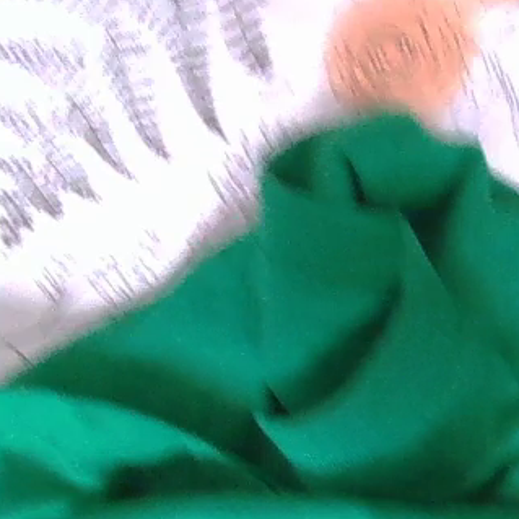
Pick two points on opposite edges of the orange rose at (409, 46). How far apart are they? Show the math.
Real span ≈ 4.0 cm
Edge pixels: (330, 38), (471, 53)
Span in the image = √((471 − 330)² + (53 − 38)²) = 142 px
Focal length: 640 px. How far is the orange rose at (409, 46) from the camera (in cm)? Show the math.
Distance = focal length × real span / span in the image = 640 × 4.0 / 142 = 18.0 cm
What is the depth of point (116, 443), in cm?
16.8
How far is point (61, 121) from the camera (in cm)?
19.8
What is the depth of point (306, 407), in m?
0.150
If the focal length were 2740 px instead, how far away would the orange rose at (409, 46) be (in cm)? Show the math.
Distance = focal length × real span / span in the image = 2740 × 4.0 / 142 = 77.2 cm
